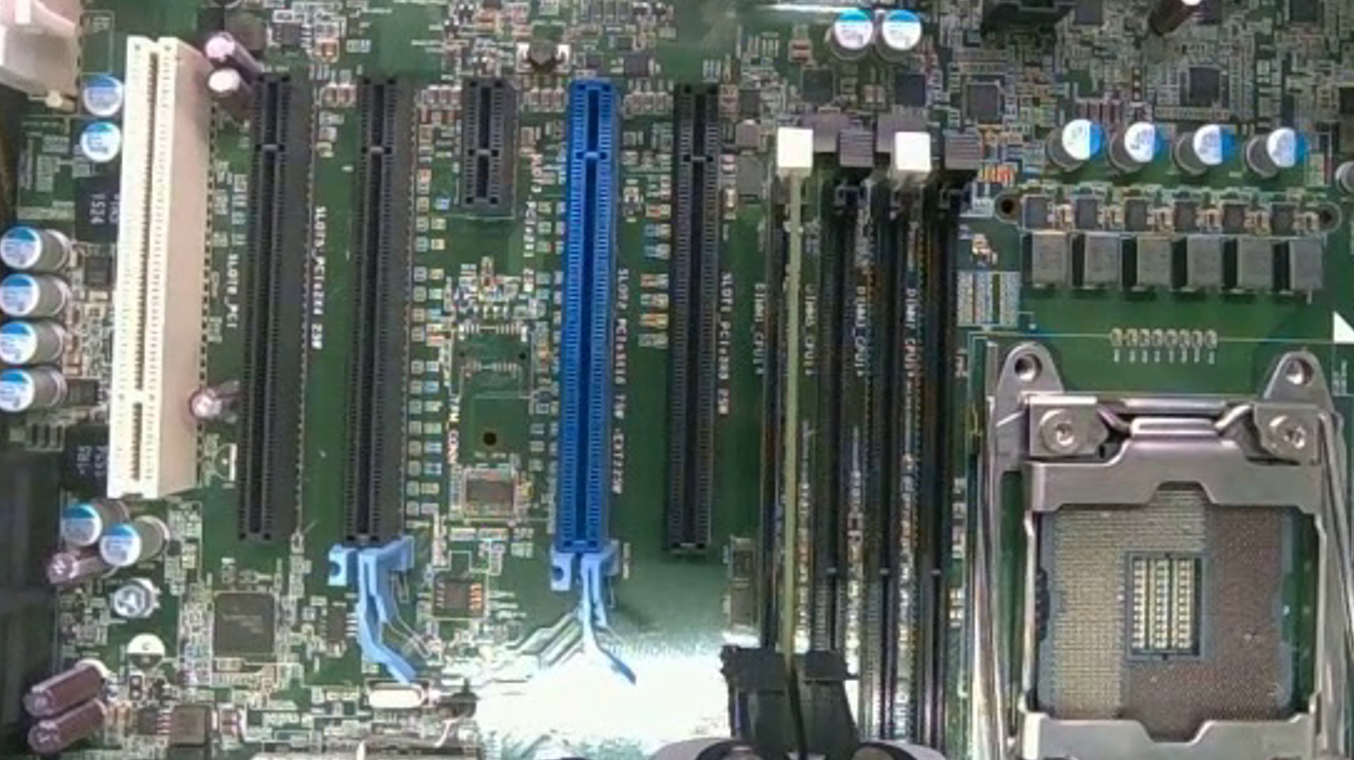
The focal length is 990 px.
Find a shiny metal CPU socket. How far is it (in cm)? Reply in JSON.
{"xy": [1178, 579], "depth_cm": 19.6}
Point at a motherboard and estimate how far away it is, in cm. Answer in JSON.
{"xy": [512, 355], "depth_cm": 19.7}
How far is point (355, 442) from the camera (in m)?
0.19
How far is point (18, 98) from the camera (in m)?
0.19
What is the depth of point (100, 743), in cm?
19.3
